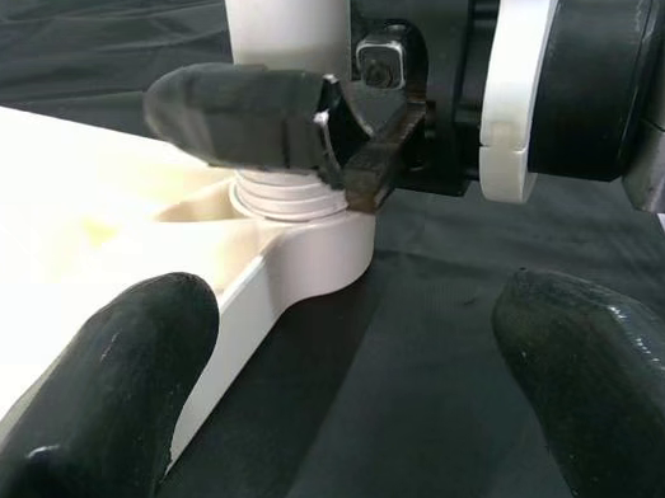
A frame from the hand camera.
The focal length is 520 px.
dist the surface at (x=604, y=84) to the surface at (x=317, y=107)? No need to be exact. 6 cm.
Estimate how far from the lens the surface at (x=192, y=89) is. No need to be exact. 13 cm.
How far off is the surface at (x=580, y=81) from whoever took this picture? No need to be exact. 12 cm.
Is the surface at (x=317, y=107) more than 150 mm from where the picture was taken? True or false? False.
